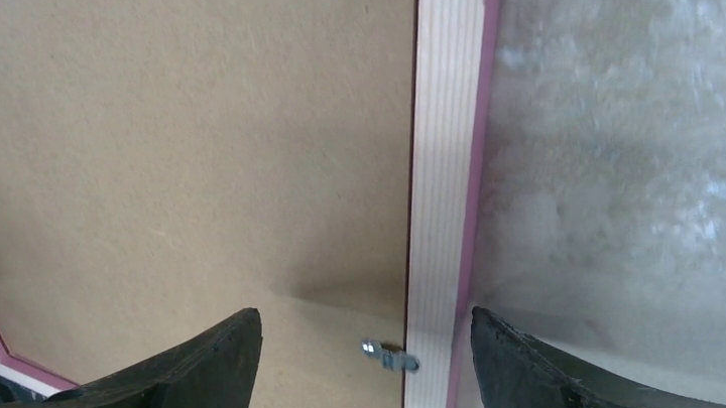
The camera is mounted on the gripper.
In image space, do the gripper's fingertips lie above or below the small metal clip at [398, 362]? above
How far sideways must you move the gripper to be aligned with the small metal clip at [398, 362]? right 0.5 inches
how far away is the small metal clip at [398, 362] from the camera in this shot 6.5 inches
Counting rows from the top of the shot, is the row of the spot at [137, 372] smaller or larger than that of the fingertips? larger
